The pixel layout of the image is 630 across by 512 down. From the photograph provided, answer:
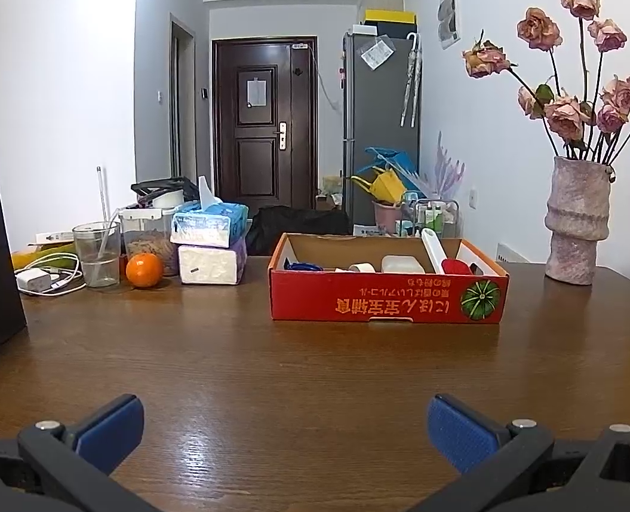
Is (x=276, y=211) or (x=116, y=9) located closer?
(x=276, y=211)

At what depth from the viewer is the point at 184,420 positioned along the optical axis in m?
0.372

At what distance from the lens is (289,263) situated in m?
0.736

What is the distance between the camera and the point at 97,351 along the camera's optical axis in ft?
1.612

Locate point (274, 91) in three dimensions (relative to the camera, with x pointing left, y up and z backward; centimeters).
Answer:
(43.5, 185.1, -478.2)

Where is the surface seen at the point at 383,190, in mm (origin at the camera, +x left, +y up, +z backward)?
(-455, 440, -2943)

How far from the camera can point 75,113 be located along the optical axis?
2.685 metres

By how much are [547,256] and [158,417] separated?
138.4cm

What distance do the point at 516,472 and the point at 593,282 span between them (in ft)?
2.924

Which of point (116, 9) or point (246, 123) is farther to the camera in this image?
point (246, 123)

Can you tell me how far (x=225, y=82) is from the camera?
474.2cm

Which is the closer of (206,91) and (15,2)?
(15,2)

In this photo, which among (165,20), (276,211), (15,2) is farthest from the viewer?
(165,20)

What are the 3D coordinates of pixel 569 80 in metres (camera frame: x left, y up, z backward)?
(-0.797, 0.556, -1.157)

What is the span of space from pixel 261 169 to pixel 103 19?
8.830 ft

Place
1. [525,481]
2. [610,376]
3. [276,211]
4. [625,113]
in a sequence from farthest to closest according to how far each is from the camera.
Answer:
[276,211] > [625,113] > [610,376] > [525,481]

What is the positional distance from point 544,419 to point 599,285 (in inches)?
21.30

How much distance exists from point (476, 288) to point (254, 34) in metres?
4.787

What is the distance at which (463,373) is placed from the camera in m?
0.462

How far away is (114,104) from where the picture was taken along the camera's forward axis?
269.2 cm

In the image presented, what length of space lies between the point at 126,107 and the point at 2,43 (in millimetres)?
1295

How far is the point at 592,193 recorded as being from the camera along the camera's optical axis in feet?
2.345

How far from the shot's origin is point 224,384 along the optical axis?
43.8 cm
